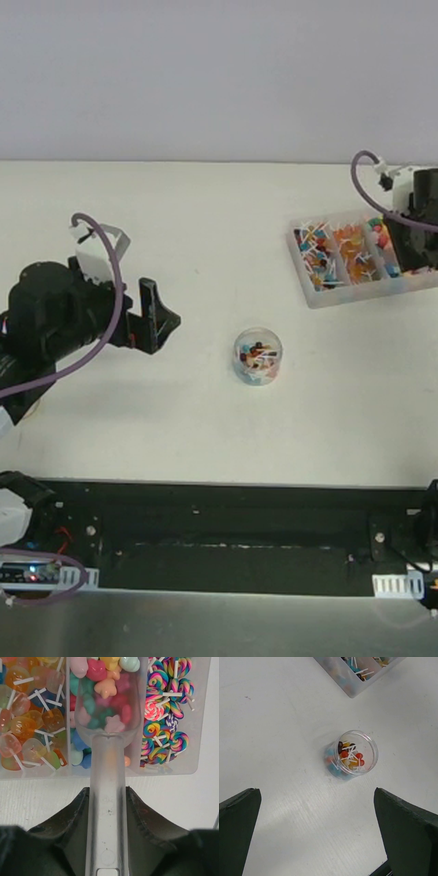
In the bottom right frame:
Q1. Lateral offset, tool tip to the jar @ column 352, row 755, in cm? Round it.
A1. Looks like 6 centimetres to the right.

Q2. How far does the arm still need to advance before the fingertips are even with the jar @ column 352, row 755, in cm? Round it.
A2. About 17 centimetres along the axis.

